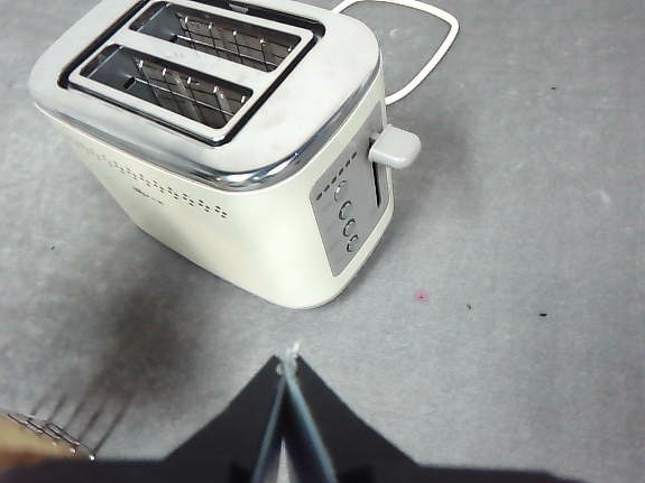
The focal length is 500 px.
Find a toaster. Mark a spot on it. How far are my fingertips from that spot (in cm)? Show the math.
Where the fingertips would meet: at (294, 365), depth ≈ 13.4 cm
Toaster: at (231, 146), depth ≈ 29.3 cm
Forward = object depth - fingertip depth = 29.3 - 13.4 = 15.9 cm
Right of the fingertips ≈ -3.7 cm
Down from the fingertips ≈ -9.6 cm
Straight-line distance = √(forward² + right² + down²) = √(15.9² + (-3.7)² + (-9.6)²) = 18.9 cm
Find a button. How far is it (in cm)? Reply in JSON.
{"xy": [346, 210], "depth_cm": 34.8}
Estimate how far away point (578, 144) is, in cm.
46.0
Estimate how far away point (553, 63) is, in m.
0.514
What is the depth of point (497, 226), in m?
0.435
